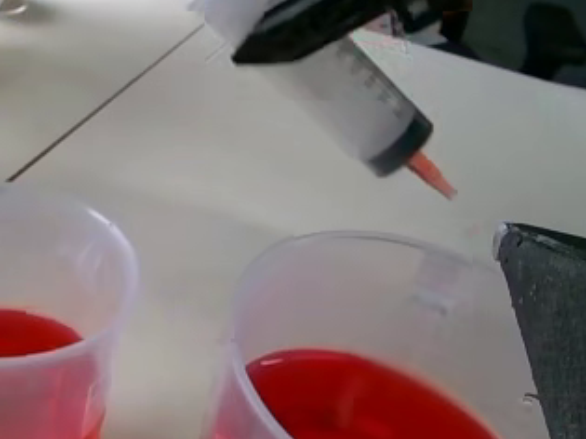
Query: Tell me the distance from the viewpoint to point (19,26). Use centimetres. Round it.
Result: Approximately 53 centimetres.
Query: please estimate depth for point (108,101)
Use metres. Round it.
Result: I'd say 0.47 metres.
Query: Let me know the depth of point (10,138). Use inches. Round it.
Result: 16 inches from the camera.
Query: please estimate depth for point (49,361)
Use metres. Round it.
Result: Roughly 0.17 metres from the viewpoint.
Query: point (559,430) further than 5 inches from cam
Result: No.
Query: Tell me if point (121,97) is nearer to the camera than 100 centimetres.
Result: Yes.
